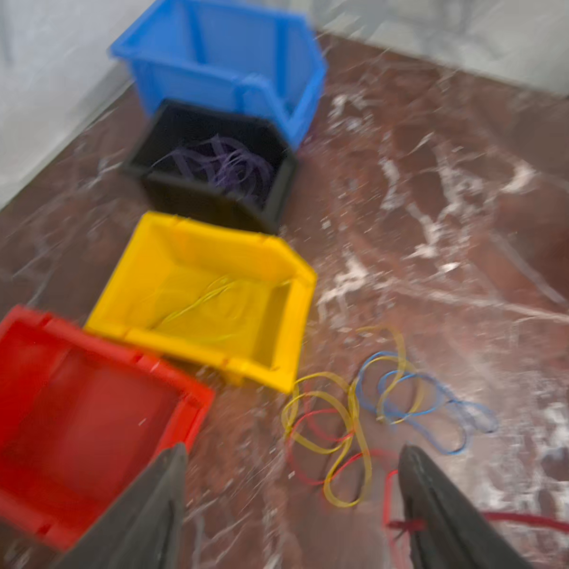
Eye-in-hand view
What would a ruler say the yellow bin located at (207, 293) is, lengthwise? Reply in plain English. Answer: It comes to about 18.5 centimetres.
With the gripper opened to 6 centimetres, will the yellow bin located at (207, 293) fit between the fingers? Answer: Nope
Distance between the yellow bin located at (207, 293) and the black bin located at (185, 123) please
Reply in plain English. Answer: Approximately 21.1 centimetres.
